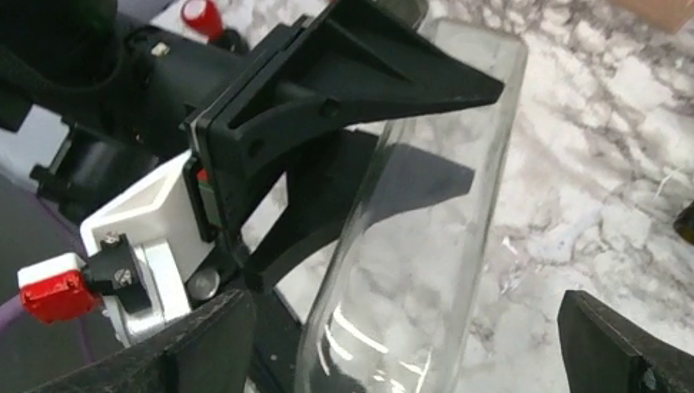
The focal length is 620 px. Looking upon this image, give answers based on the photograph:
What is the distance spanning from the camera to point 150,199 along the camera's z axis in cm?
23.9

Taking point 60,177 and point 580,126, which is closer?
point 60,177

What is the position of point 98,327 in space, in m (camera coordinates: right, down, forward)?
(-0.223, 0.120, 0.591)

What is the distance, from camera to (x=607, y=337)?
0.341ft

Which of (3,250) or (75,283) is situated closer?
(75,283)

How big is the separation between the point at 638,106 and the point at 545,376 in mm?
247

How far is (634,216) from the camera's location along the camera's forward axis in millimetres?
475

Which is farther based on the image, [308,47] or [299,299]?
[299,299]

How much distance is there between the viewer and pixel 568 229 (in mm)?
490

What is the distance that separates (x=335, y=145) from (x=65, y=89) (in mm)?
121

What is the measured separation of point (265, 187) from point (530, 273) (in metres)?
0.287

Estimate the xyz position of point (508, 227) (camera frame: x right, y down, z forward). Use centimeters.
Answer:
(13.6, 2.6, 50.8)

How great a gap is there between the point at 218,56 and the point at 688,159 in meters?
0.391

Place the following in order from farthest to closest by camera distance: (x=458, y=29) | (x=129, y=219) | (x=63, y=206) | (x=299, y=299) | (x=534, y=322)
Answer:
(x=299, y=299)
(x=63, y=206)
(x=534, y=322)
(x=458, y=29)
(x=129, y=219)

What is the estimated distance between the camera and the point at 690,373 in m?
0.085

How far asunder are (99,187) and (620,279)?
404mm

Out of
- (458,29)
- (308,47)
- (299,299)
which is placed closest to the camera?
(308,47)

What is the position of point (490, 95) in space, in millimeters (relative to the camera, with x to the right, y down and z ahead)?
(61, -43, 260)

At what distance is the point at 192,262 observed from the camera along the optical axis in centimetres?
25.9

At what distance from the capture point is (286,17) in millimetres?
690

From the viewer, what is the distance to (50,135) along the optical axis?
1.601 feet

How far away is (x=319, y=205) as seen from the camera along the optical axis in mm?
300

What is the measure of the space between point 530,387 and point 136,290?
33.2cm
